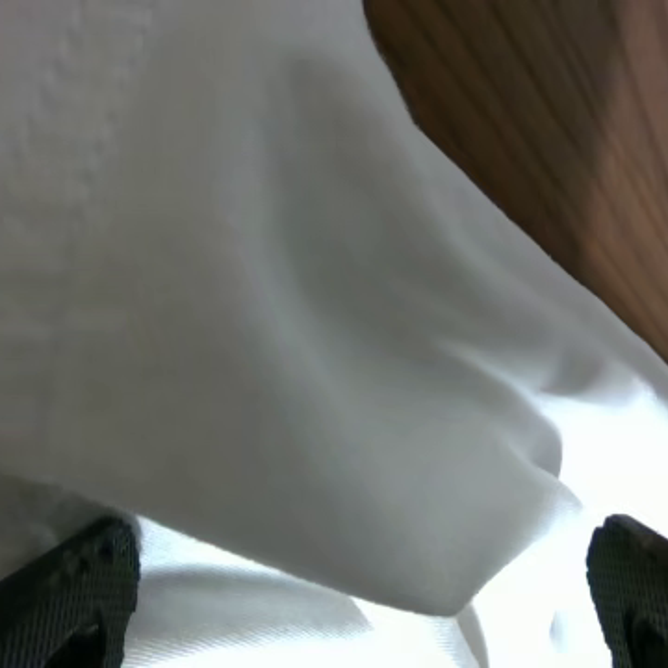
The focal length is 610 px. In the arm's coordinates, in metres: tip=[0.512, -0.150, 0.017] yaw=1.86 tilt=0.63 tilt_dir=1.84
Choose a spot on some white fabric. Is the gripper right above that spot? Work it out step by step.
White fabric: at (171, 294)
Spot straight below the gripper: (315, 501)
Gap right in the picture ≈ -0.018 m
Gap up in the picture ≈ 0.042 m
Picture right, in the arm's axes = (cos(yaw), sin(yaw)) = (cos(1.86), sin(1.86)) = (-0.285, 0.958)
Picture up, in the arm's axes = (-sin(yaw), cos(yaw)) = (-0.958, -0.285)
Move = gap right * picture right + gap up * picture up = -0.018 * (-0.285, 0.958) + 0.042 * (-0.958, -0.285) = (-0.035, -0.029) m
Goal = tip + move = (0.512, -0.150) + (-0.035, -0.029) = (0.477, -0.179) m
Length of the move = sqrt((-0.035)^2 + (-0.029)^2) = 0.045 m
Lined up (within 0.02 m)? 0.045 >= 0.02, so no
